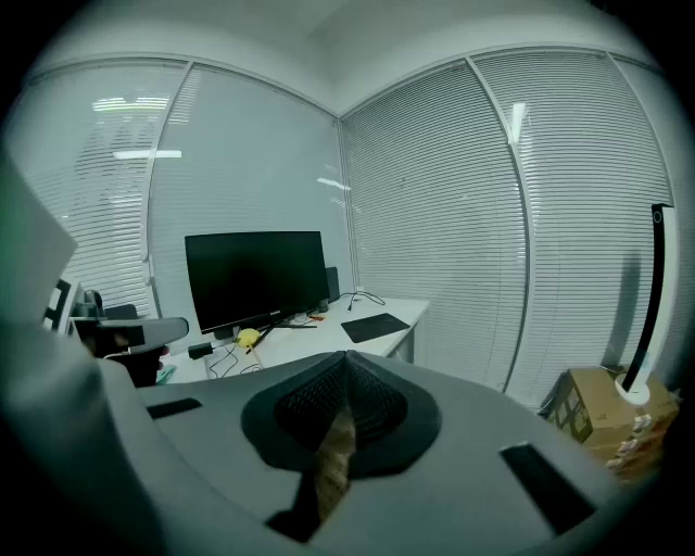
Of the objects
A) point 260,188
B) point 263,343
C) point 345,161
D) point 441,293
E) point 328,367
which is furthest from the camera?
point 345,161

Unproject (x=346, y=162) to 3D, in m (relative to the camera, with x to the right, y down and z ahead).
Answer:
(-0.010, -0.904, 1.151)

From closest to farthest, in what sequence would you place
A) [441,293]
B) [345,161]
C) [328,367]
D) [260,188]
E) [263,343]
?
[328,367] → [263,343] → [260,188] → [441,293] → [345,161]

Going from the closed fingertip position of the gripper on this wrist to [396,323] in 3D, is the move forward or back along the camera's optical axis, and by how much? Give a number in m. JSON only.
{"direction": "forward", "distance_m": 0.561}

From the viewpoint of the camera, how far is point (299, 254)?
0.721 m

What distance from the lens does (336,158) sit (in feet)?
3.749

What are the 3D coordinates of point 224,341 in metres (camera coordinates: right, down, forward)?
(-0.523, 0.277, 0.569)

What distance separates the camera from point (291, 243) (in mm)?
699

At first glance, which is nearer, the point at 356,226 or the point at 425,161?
the point at 425,161

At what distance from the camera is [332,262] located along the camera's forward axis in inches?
43.70

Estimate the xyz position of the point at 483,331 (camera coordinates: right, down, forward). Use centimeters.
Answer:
(72.8, 30.0, 70.9)

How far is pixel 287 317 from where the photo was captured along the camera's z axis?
774 millimetres

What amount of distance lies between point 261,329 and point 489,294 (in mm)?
1109

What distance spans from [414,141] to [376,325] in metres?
1.065

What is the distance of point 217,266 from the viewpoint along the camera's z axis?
50.7 cm

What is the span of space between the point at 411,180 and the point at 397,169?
0.121 metres

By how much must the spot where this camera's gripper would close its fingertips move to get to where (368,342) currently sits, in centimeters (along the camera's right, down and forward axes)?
(7.8, 17.7, 43.5)

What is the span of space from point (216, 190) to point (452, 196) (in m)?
1.153

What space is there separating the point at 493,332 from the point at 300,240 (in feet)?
3.584

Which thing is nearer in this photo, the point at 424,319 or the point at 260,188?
the point at 260,188

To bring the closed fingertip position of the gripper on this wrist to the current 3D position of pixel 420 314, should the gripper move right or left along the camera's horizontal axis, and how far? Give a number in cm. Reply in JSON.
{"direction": "right", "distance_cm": 35.3}

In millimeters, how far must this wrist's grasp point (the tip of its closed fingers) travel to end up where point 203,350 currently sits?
602

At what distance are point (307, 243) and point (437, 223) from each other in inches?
27.31

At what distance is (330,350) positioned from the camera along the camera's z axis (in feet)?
1.690

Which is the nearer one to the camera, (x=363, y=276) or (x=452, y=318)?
(x=452, y=318)

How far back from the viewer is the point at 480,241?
2.228 ft

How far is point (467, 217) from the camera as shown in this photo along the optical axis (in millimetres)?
701
